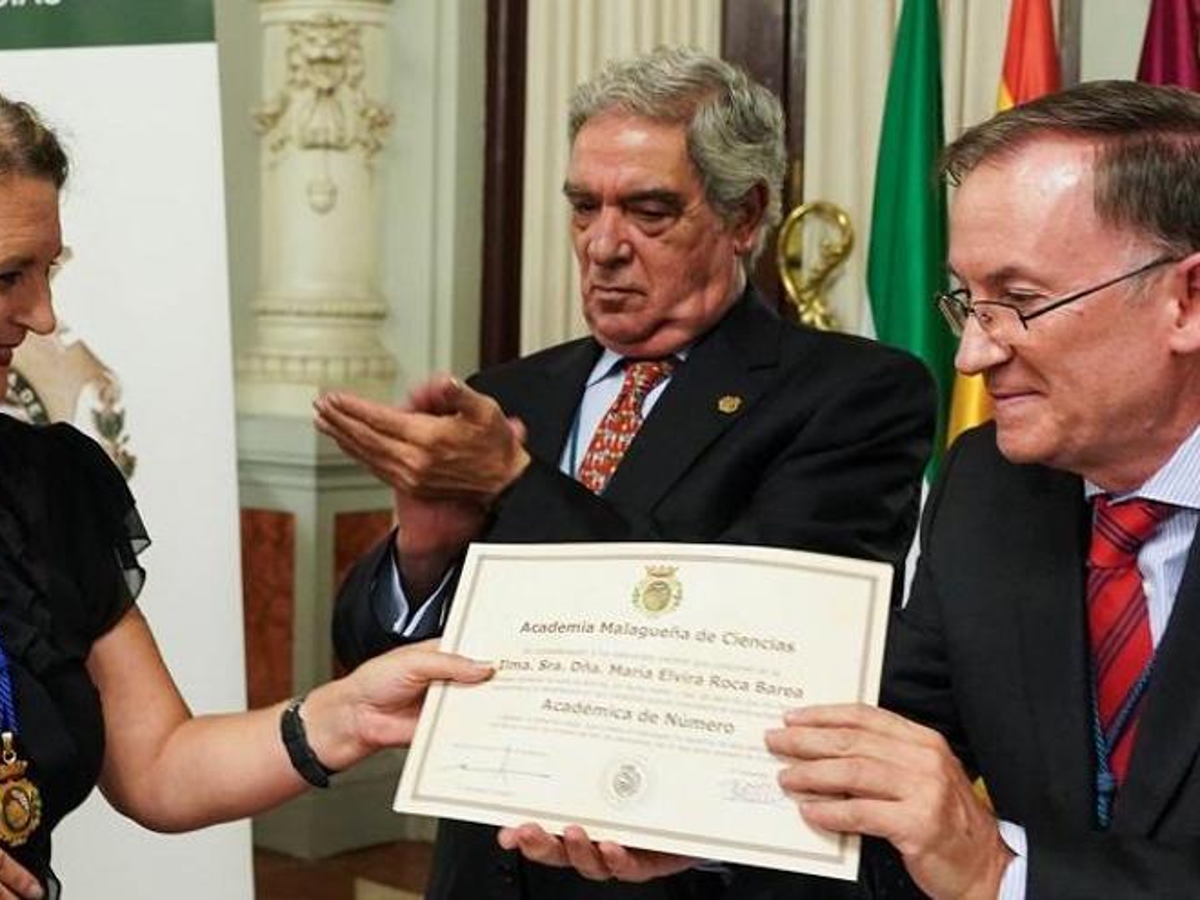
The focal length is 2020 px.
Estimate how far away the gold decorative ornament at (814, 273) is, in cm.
485.2
